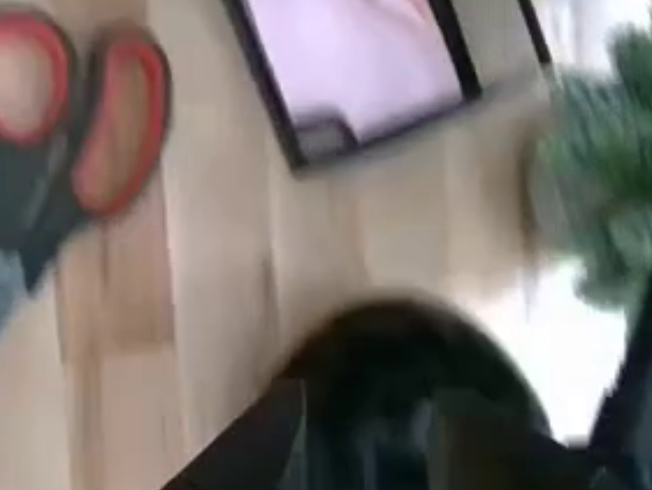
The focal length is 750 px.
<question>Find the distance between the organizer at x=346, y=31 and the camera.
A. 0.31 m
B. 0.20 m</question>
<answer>A. 0.31 m</answer>
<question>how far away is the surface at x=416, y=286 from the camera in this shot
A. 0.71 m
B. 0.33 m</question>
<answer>B. 0.33 m</answer>
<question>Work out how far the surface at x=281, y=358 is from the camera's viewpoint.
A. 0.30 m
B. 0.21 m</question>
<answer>A. 0.30 m</answer>
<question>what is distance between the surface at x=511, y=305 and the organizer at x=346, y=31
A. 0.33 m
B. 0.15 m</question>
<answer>B. 0.15 m</answer>
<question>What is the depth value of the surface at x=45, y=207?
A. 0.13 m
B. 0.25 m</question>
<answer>B. 0.25 m</answer>
